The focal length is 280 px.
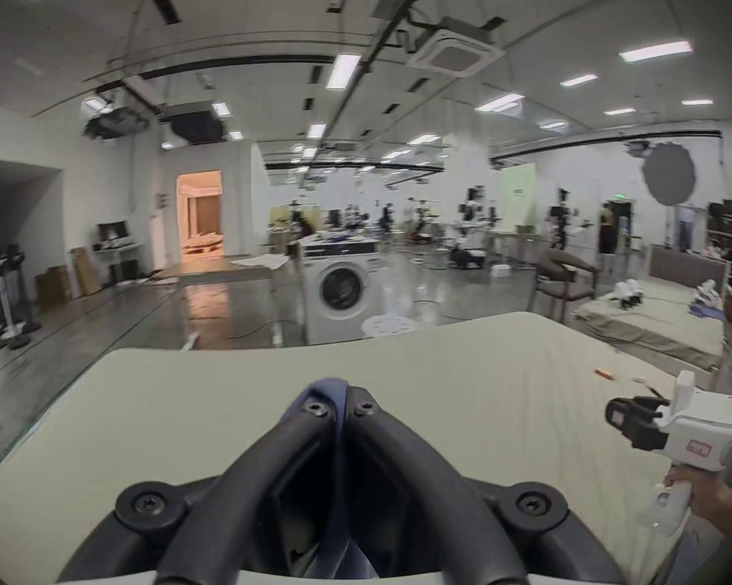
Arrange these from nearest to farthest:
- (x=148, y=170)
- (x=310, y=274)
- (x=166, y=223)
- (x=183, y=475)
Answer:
(x=183, y=475) → (x=310, y=274) → (x=148, y=170) → (x=166, y=223)

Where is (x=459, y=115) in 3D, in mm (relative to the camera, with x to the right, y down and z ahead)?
(2703, -4817, 6370)

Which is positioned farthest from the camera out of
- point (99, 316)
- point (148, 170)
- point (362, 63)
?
point (148, 170)

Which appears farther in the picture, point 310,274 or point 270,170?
point 270,170

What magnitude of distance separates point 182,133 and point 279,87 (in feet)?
12.496

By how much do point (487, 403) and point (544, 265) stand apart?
2012 millimetres

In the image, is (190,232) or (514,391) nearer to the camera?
(514,391)

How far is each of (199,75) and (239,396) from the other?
843.7 centimetres

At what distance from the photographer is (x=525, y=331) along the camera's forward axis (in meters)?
1.102

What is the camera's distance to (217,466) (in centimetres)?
45.9

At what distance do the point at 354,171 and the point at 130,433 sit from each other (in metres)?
8.409

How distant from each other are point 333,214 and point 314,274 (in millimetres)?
6207

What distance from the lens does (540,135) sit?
842.4 cm

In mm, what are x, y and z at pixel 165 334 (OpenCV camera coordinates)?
(-2021, 473, 2318)

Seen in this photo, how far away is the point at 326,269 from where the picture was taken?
2.128 m

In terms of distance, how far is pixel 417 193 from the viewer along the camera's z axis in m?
8.595

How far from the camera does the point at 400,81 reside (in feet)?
22.106

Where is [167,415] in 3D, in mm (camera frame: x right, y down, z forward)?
(-518, 347, 570)

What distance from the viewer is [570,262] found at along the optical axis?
7.510ft

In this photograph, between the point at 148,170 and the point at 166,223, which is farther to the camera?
the point at 166,223

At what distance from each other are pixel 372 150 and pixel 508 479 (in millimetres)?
9302

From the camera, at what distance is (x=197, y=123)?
4.258 m

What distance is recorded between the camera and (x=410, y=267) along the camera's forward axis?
18.443ft
